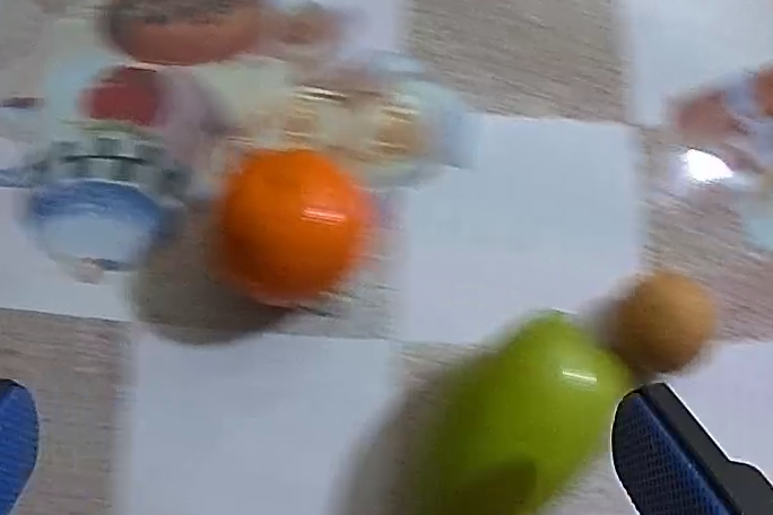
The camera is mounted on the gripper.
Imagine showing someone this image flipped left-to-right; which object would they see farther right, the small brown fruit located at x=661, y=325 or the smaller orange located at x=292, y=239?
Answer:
The smaller orange.
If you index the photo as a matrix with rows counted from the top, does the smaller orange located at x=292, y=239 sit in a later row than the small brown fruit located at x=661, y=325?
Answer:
No.
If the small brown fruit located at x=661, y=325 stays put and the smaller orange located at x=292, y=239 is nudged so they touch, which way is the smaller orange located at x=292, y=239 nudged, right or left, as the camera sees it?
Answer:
Right.
